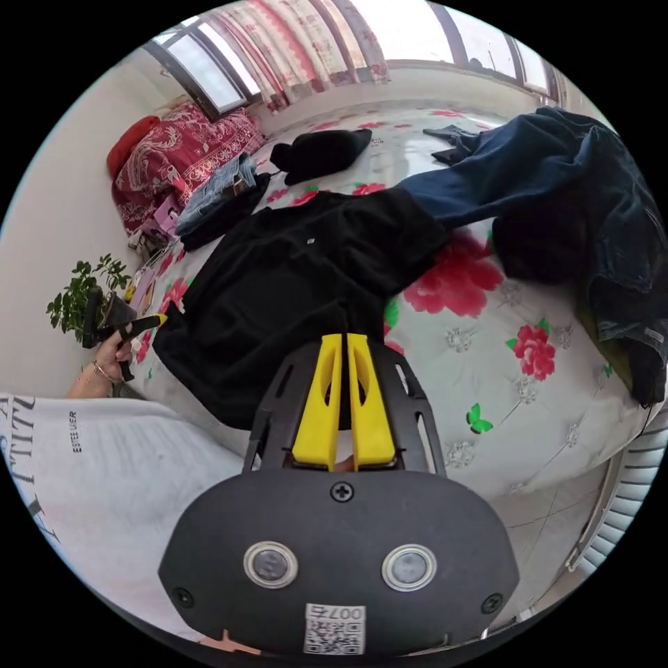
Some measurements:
Would you say the surface at x=261, y=171 sits under 36 centimetres away from the camera? (yes/no)
No
If you measured straight from the surface at x=355, y=275 to the surface at x=232, y=305 with a ruler, what would you get? Don't use digits.
Thirty-two centimetres
How distant is the surface at x=366, y=309 from the surface at x=418, y=274? Don't use digits.
Thirteen centimetres
